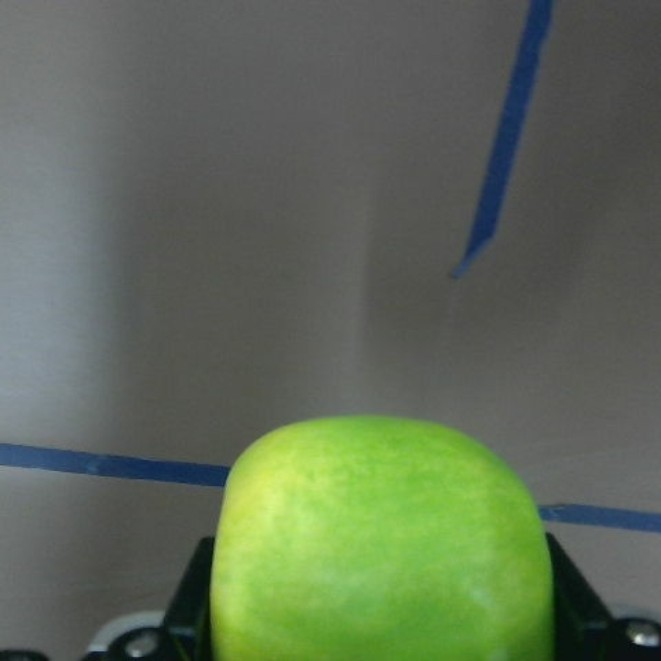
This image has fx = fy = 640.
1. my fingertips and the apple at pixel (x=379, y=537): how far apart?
About 2.2 cm from the apple at pixel (x=379, y=537).
